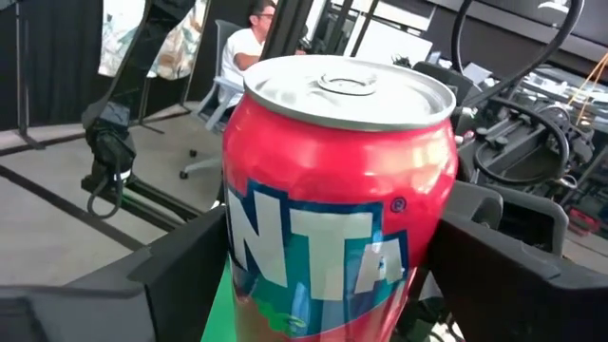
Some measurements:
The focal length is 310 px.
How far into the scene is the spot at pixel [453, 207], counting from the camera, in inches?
Roughly 6 in from the viewpoint.
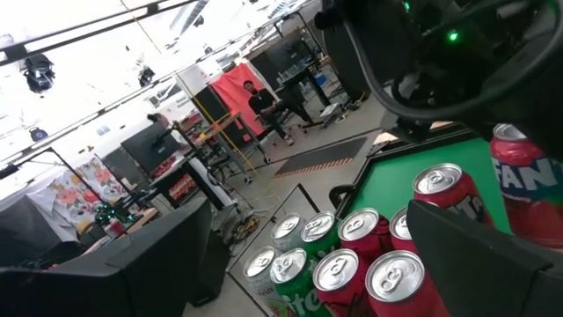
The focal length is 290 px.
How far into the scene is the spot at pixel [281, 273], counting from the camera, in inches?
Roughly 13 in from the viewpoint.
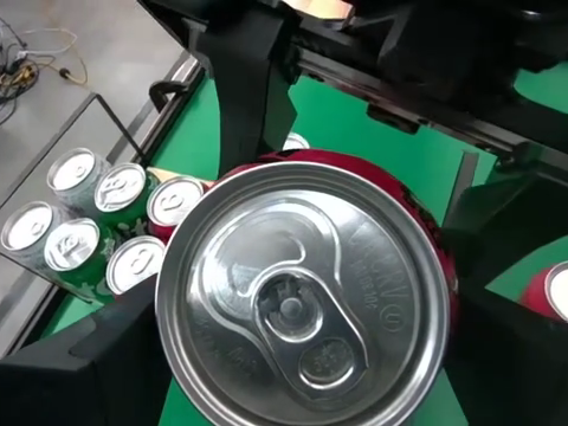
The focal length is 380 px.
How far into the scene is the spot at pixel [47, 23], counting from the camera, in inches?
Roughly 115 in from the viewpoint.
